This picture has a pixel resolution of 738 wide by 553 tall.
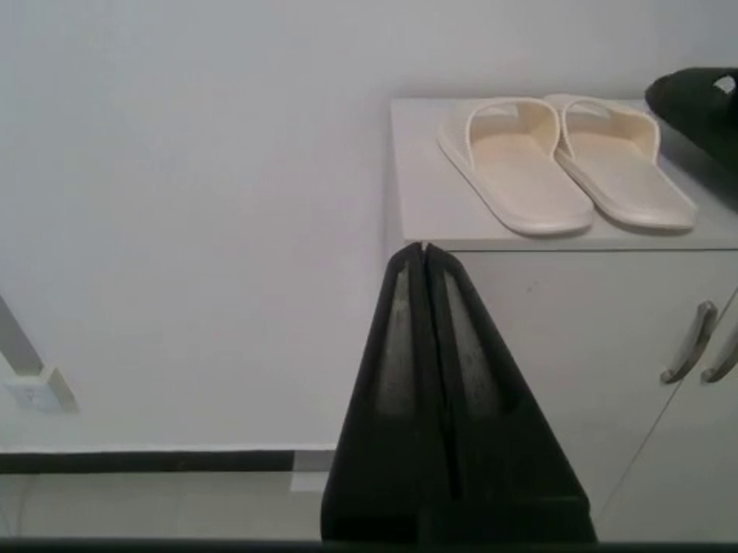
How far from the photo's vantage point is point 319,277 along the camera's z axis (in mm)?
606

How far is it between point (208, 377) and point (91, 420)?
0.701 feet

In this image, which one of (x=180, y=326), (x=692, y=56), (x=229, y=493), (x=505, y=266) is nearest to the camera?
(x=505, y=266)

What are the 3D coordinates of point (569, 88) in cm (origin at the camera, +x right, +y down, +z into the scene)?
(20.0, -18.8, 49.3)

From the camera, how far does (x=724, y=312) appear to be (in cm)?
33.9

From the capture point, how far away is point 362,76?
0.478 metres

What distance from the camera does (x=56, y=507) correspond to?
79.3 cm

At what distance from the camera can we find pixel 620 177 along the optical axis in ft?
1.066

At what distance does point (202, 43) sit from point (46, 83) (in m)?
0.153

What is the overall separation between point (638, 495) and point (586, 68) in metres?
0.433

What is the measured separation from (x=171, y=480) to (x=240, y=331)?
356 mm

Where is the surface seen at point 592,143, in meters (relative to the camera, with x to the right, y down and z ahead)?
(0.164, -0.098, 0.362)

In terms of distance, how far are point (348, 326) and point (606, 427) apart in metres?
0.334

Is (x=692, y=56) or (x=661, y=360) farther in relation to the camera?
(x=692, y=56)

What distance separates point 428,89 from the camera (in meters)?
0.488

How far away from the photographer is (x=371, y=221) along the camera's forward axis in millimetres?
563

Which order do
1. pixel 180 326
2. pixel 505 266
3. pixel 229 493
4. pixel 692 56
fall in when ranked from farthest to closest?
pixel 229 493
pixel 180 326
pixel 692 56
pixel 505 266

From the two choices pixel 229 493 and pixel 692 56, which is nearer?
pixel 692 56

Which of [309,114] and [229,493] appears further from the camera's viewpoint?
[229,493]

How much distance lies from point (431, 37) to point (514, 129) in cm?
15.8

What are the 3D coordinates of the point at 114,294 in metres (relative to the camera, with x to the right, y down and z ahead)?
(-0.310, 0.022, 0.613)

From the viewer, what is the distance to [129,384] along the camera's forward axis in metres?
0.711

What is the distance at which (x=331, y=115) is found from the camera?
1.636ft
